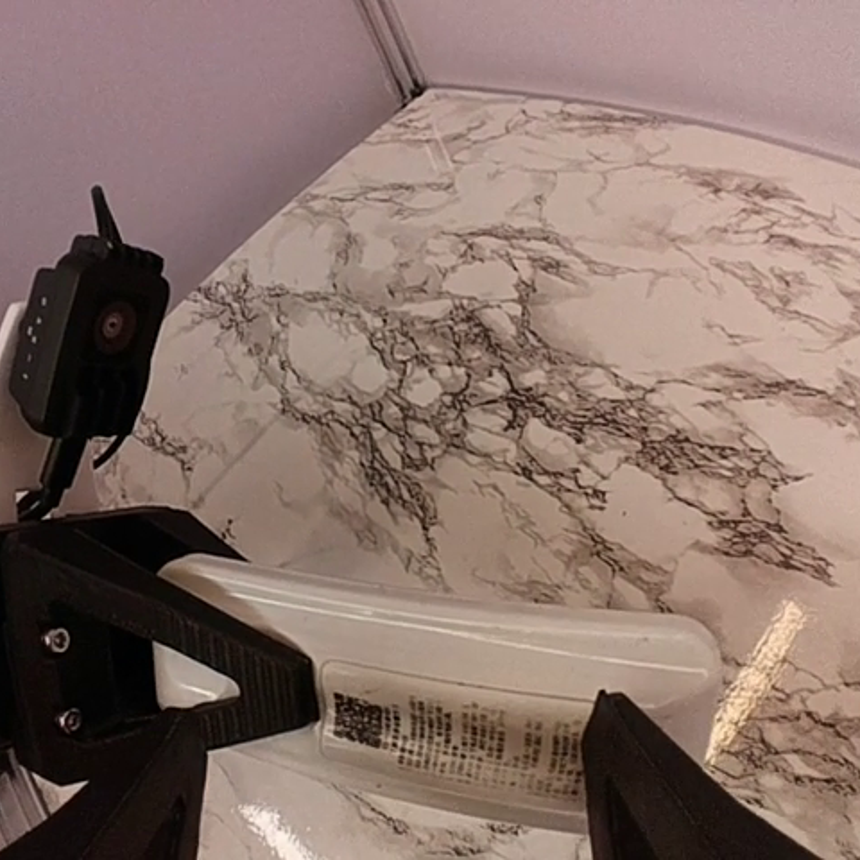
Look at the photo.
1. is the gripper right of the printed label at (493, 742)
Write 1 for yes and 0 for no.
0
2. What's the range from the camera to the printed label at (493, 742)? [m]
about 0.105 m
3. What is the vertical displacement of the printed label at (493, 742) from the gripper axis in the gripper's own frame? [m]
down by 0.012 m
